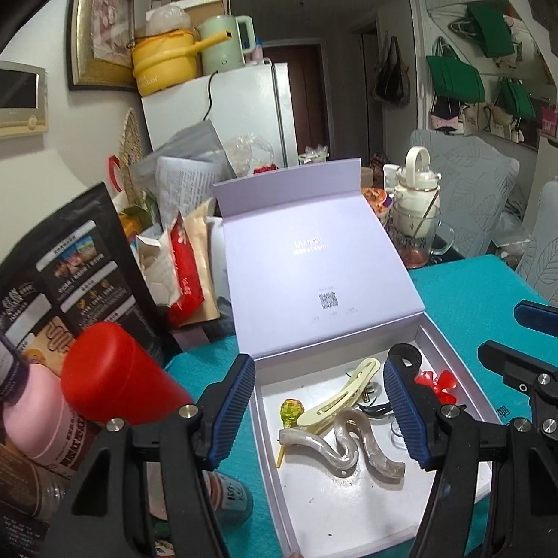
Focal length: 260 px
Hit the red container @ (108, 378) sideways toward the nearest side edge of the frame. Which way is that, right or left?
left

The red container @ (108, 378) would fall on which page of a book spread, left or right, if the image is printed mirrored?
right

